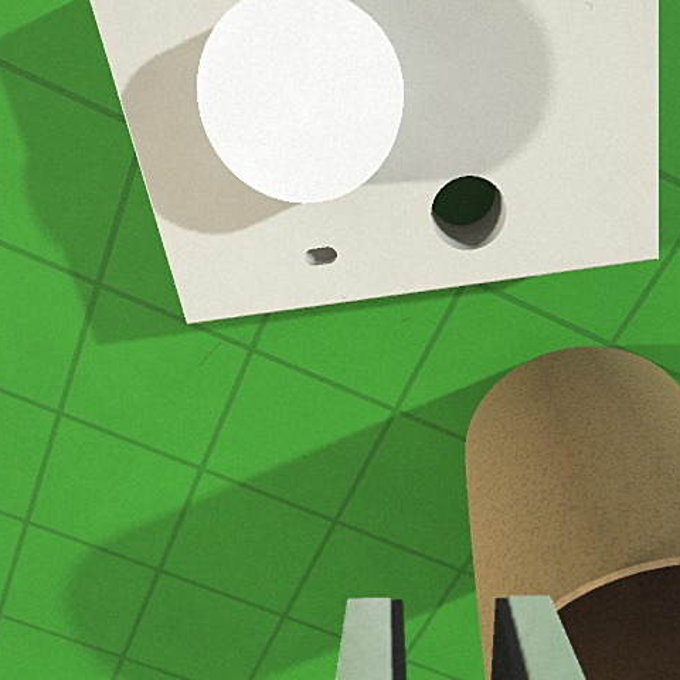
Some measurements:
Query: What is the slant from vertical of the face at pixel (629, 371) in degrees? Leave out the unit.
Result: 2
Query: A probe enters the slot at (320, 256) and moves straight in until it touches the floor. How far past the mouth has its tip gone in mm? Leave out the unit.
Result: 4
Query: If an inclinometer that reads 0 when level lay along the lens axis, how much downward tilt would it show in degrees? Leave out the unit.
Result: 66
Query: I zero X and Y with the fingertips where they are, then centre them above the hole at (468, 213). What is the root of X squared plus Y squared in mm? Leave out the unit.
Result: 51
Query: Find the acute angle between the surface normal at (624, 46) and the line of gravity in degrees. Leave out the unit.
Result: 0
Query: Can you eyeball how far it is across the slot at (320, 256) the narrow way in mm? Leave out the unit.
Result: 5
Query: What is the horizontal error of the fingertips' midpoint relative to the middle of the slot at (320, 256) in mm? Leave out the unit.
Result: 50
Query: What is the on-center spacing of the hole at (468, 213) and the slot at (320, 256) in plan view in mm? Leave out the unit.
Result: 40
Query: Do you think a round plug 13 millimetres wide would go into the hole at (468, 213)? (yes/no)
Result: Yes
